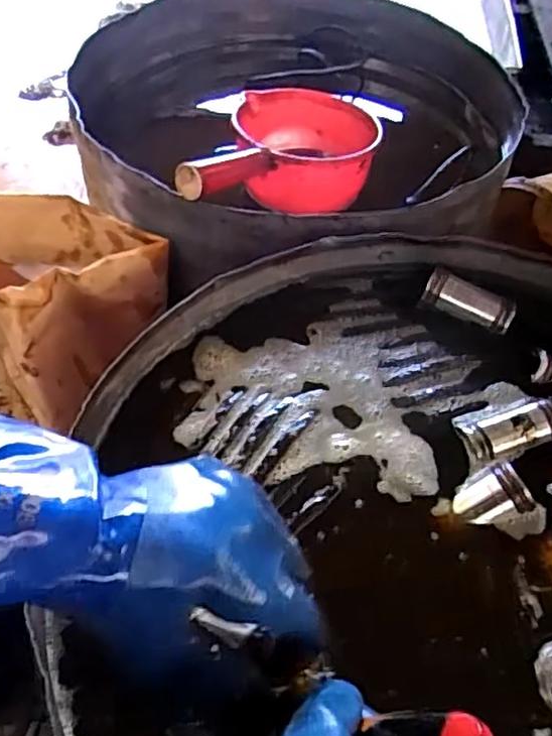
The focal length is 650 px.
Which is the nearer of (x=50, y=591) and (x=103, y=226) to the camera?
(x=50, y=591)

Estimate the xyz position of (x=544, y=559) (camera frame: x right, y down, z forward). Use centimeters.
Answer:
(18.3, 13.0, 44.4)

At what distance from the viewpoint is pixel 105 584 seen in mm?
301

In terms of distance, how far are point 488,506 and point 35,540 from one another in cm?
31.2

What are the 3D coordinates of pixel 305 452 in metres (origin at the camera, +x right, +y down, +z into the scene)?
(0.022, 0.063, 0.488)

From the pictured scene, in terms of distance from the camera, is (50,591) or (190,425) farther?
(190,425)

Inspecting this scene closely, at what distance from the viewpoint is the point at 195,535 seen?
1.035ft

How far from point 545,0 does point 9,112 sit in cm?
107.1

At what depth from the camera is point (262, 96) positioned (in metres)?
0.724

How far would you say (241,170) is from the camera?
2.045ft

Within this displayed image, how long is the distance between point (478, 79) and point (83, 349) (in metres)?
0.648

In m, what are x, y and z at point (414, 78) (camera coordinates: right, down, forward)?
(0.198, -0.415, 0.911)

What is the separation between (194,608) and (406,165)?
0.826m

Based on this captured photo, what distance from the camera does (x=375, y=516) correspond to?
1.516 ft

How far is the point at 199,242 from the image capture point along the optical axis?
64.0cm

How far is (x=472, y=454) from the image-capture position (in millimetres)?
489

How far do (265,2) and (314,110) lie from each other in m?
0.244

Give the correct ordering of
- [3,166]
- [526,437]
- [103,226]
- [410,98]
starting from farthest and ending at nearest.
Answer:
[3,166] → [410,98] → [103,226] → [526,437]

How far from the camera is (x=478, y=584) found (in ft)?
1.420

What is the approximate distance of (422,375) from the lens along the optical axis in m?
0.530

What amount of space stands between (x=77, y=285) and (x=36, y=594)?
0.371 metres

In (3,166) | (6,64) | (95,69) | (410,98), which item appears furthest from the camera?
(6,64)

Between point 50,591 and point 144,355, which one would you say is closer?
point 50,591
